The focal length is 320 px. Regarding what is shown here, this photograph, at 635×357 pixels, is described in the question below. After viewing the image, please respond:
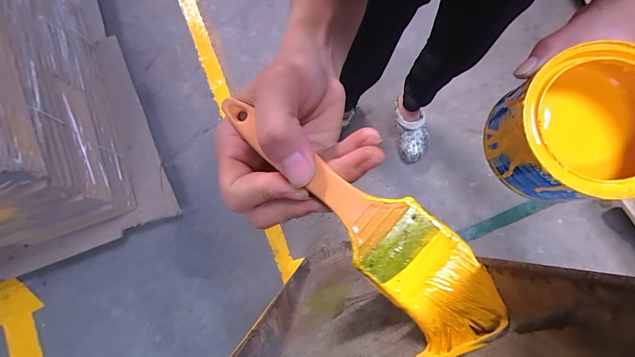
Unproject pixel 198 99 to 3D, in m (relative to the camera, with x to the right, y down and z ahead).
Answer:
(-0.473, -0.314, 1.273)

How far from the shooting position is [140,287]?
3.707ft

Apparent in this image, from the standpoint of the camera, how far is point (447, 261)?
15.9 cm

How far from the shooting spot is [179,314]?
3.654 ft

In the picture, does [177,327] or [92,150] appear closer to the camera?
[92,150]

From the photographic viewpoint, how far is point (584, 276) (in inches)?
3.83

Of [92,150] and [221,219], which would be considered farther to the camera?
[221,219]

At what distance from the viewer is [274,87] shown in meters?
0.167

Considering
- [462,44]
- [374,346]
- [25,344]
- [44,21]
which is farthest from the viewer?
[25,344]

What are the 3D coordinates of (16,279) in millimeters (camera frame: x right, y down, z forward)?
(-1042, 348, 1094)

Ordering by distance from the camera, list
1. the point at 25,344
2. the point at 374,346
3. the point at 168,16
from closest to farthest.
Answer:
the point at 374,346 → the point at 25,344 → the point at 168,16

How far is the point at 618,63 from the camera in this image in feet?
0.776

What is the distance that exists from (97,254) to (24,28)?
28.15 inches

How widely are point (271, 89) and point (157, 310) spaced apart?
120.2 cm

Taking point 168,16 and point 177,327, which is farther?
point 168,16

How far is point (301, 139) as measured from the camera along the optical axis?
6.47 inches

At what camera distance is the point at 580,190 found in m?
0.217

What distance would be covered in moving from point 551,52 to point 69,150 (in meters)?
0.988

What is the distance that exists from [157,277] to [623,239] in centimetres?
168.0

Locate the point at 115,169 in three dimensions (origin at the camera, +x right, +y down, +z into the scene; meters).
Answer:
(-0.646, -0.028, 1.020)

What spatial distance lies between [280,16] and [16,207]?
1.090m

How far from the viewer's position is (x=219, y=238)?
1159 mm

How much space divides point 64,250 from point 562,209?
1.716 metres
